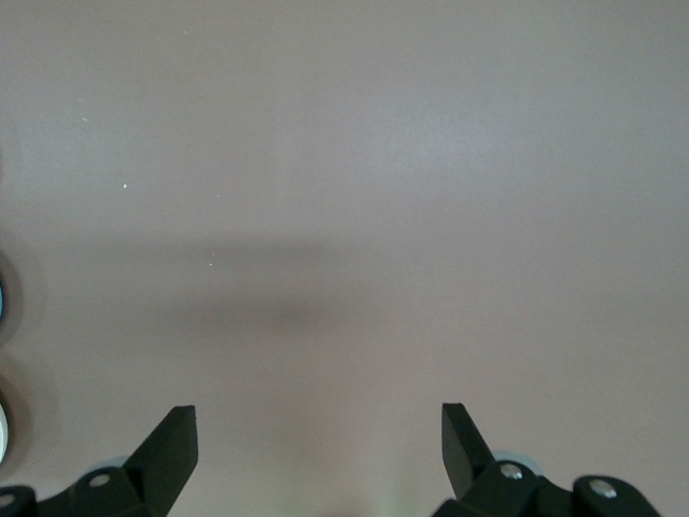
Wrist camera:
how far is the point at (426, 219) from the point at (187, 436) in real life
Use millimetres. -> 477 millimetres
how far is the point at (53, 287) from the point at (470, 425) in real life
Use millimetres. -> 677 millimetres
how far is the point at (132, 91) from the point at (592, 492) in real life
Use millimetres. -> 644 millimetres
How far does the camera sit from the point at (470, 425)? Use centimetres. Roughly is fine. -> 13 centimetres
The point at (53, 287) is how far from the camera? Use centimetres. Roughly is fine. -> 61 centimetres
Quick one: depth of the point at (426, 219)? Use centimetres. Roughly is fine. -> 57 centimetres
